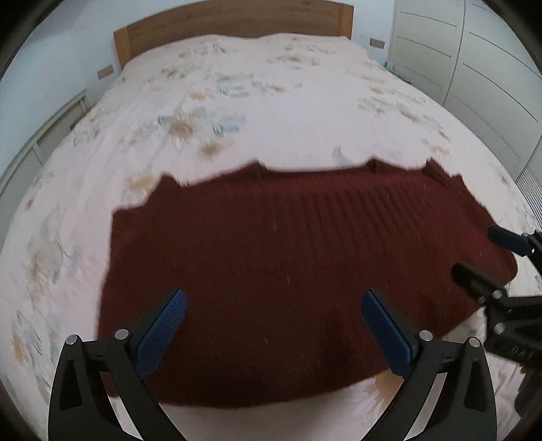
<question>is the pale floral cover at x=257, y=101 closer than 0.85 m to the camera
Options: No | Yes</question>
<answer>Yes</answer>
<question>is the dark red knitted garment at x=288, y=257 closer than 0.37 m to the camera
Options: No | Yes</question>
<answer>Yes</answer>
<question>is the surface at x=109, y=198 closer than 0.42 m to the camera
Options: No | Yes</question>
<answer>Yes</answer>
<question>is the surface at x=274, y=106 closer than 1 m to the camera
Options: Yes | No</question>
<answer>Yes</answer>
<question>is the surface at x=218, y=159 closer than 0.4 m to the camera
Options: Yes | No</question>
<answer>Yes</answer>
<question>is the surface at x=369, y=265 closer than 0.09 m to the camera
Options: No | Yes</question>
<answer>No</answer>
